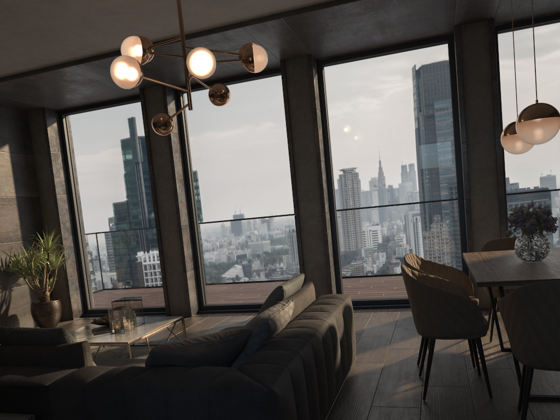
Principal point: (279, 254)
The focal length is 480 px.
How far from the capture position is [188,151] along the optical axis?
6.43 metres

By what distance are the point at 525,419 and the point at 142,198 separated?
5.57 m

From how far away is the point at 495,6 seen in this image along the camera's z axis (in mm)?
4601

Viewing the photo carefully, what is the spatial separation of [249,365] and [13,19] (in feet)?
12.0

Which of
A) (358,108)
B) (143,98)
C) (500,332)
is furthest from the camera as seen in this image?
(143,98)

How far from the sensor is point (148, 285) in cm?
685

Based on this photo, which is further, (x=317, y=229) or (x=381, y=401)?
(x=317, y=229)

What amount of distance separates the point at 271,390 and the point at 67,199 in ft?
19.9

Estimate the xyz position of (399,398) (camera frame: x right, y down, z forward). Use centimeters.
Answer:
(77, 93, 310)

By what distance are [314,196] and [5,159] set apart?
13.7ft

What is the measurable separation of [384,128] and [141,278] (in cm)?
388

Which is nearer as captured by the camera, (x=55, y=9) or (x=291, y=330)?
(x=291, y=330)

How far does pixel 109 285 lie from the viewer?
7053mm

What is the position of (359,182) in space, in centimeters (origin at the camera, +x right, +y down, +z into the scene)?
(95, -86, 579)

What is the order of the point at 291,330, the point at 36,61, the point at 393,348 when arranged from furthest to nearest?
the point at 36,61, the point at 393,348, the point at 291,330

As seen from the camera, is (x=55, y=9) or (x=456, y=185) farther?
(x=456, y=185)

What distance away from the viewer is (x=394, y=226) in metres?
5.73

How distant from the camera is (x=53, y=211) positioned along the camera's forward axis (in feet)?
22.6

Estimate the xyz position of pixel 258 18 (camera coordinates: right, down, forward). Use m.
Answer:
(-0.19, -2.18, 4.46)

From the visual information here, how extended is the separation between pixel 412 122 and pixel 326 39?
136 centimetres

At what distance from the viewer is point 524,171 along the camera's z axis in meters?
5.24

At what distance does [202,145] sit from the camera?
6.36 m

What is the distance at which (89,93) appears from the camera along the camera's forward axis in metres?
6.20
